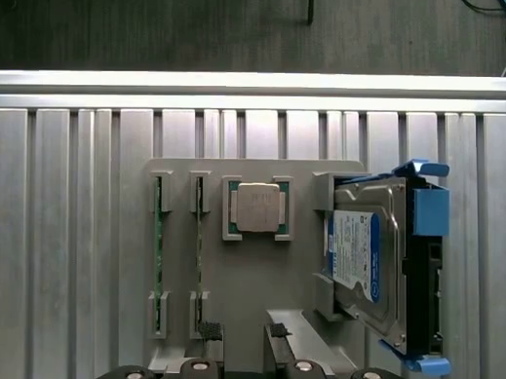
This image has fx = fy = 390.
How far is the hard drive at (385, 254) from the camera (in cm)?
24.2
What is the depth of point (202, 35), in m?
1.231
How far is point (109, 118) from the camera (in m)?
0.366
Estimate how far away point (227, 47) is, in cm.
123.4
